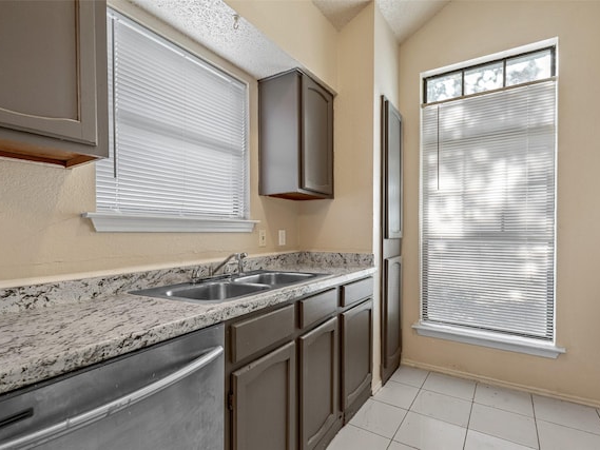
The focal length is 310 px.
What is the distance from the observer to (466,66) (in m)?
2.71

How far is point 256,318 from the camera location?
4.17ft

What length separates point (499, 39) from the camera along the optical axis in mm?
2525

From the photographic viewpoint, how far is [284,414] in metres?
1.44

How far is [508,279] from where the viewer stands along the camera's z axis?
250 centimetres

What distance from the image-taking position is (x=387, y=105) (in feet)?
8.22

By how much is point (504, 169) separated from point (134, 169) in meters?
2.63

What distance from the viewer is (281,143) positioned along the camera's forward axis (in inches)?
88.3

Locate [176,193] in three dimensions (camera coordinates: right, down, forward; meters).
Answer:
(-0.70, -0.18, 1.80)

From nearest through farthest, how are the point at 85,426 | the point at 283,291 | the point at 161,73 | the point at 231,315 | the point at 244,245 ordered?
the point at 85,426 < the point at 231,315 < the point at 283,291 < the point at 161,73 < the point at 244,245

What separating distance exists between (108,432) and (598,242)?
2.97 m

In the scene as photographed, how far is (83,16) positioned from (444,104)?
2631mm

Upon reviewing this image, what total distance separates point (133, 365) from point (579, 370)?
2.94m

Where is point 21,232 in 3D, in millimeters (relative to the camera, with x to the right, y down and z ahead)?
(-1025, 27, 1188)

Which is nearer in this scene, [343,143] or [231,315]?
[231,315]

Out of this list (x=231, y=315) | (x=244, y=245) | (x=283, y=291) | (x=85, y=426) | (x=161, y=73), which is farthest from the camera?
(x=244, y=245)

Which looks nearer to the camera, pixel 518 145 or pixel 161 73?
pixel 161 73

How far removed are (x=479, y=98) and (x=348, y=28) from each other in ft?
4.03

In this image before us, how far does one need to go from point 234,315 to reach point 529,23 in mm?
3049

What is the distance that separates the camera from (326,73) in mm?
2402

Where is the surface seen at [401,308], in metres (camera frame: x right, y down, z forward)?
(0.94, 0.77, 2.90)

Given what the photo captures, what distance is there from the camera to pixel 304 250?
269cm

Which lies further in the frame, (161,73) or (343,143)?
(343,143)
